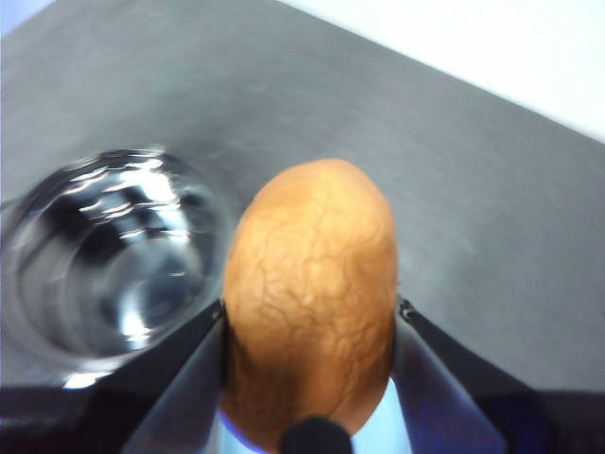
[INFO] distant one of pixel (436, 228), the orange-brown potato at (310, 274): pixel (436, 228)
